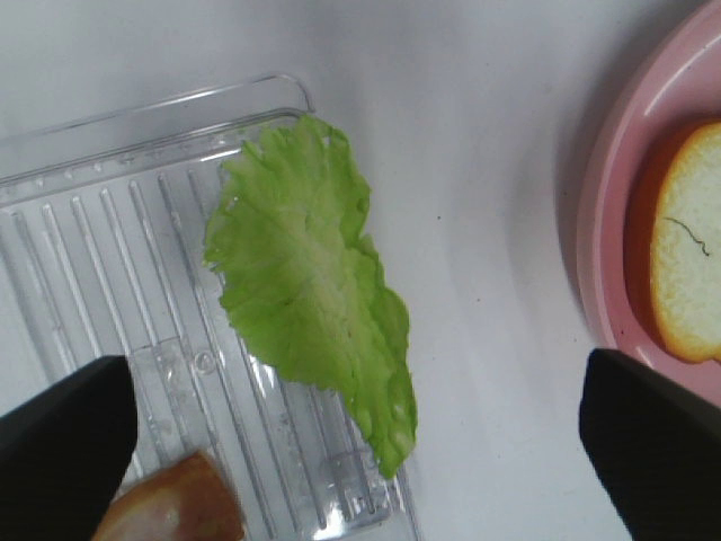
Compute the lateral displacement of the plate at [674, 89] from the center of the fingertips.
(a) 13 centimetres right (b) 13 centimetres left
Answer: a
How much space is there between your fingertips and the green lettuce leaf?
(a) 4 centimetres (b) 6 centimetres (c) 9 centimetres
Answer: c
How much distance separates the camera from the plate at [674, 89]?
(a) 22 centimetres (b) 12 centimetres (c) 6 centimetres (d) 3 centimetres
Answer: a
